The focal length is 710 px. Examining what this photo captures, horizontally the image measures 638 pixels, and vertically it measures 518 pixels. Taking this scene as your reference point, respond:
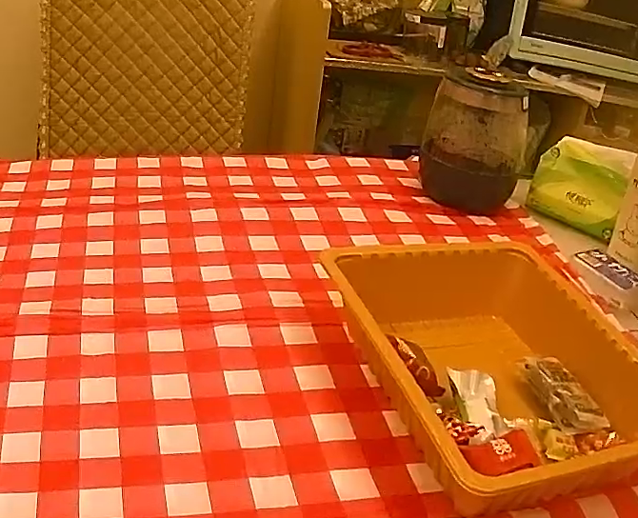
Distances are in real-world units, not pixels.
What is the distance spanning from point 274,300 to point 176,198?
0.730 ft

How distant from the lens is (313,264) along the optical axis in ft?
2.273

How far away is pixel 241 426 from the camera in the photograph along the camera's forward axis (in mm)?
482

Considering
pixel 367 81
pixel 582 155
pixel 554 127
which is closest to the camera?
pixel 582 155

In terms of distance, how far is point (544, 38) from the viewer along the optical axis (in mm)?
1430

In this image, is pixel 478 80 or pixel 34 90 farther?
pixel 34 90

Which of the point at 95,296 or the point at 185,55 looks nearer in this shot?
the point at 95,296

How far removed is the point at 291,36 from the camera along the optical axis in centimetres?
148.4

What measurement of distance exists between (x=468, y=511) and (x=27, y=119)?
1476mm

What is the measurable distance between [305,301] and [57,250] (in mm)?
247

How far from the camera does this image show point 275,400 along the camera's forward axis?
0.511m

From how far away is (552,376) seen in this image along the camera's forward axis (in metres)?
0.535

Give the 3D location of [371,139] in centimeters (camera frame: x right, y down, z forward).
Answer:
(12.5, -28.7, 167.9)

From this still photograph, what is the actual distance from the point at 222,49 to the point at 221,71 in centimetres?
4.6

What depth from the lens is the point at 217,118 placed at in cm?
144.9

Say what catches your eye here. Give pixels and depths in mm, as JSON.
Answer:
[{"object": "orange tray", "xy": [595, 315], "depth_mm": 556}, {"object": "red checked tablecloth", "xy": [129, 377], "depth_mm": 513}]

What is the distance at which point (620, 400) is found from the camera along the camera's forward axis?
0.512 meters

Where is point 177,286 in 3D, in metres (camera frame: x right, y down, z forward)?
(-0.126, 0.023, 0.629)
